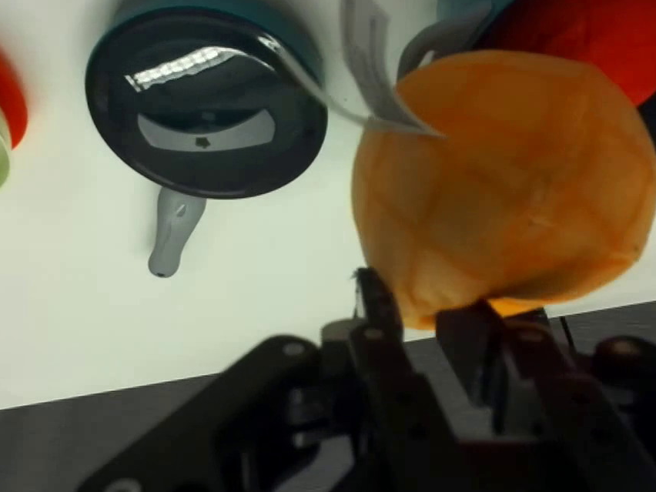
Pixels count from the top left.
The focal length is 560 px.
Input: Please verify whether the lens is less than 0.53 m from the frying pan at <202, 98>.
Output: Yes.
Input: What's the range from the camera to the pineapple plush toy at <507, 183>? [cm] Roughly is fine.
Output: ~14 cm.
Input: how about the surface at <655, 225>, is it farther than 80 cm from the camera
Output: No.
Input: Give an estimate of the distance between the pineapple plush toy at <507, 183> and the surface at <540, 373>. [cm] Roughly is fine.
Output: ~5 cm.
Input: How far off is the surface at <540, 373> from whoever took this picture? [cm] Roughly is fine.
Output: ~11 cm.
